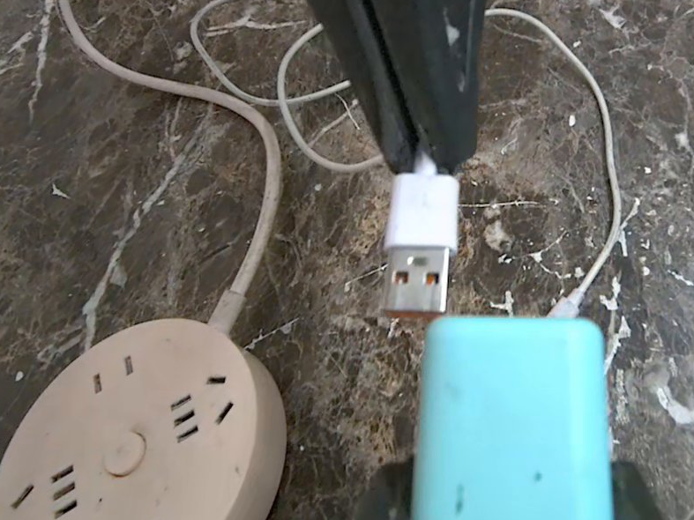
From where the picture was taken, the spot at pixel (x=238, y=105) is about 38 centimetres away.
The spot at pixel (x=635, y=419) lies at roughly 23 centimetres from the camera.
The z-distance from the camera to the round pink power strip located at (x=133, y=473) is 26 centimetres.
